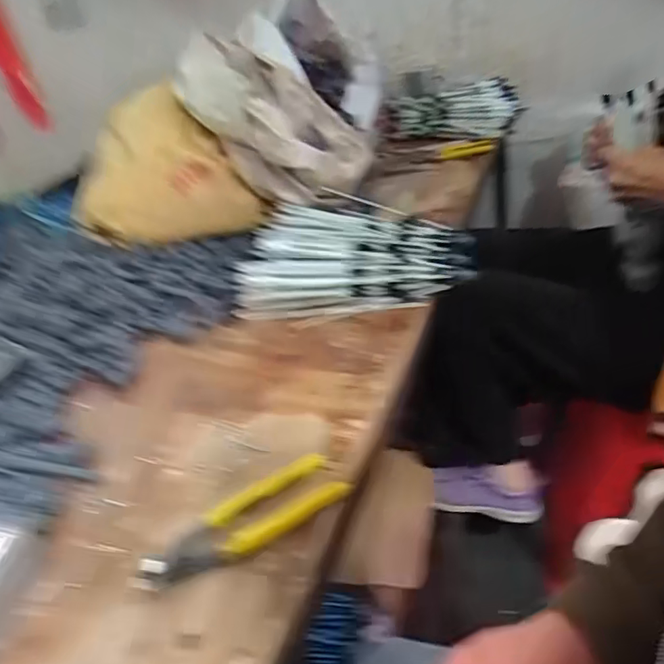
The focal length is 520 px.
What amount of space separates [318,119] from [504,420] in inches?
29.70

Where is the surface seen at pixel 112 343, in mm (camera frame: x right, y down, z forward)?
(-292, 15, 698)

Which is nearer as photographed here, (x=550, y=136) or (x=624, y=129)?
(x=624, y=129)

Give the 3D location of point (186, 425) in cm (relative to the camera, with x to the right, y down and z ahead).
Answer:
(-15.4, 9.9, 55.3)

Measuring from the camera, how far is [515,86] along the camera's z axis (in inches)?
52.13

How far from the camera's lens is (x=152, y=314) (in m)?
0.753

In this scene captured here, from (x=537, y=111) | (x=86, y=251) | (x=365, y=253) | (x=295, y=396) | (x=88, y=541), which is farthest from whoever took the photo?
(x=537, y=111)

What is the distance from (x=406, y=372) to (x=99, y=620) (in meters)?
0.357

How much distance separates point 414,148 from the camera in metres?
1.259

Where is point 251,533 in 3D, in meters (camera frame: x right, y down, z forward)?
(-0.062, 0.156, 0.407)

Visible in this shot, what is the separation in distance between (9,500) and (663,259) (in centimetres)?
89.5

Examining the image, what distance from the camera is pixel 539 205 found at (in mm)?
1475

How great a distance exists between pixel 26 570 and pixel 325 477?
247 mm

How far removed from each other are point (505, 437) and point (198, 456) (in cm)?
87.2

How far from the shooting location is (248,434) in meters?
0.520

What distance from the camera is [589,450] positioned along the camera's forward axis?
3.509 feet

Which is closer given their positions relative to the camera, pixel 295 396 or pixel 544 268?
pixel 295 396

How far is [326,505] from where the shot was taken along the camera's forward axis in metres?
0.424

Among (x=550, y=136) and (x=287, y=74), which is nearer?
(x=287, y=74)

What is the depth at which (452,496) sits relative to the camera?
1.105 meters

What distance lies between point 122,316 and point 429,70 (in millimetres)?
1119

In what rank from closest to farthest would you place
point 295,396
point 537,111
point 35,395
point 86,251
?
point 295,396 → point 35,395 → point 86,251 → point 537,111

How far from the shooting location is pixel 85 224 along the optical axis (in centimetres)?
88.3
